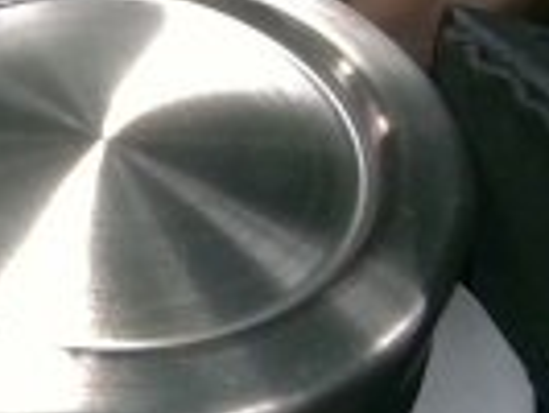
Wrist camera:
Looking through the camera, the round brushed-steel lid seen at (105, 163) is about 0.095 m away.
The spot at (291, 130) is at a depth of 0.102 m.
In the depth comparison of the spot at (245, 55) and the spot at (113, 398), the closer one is the spot at (113, 398).
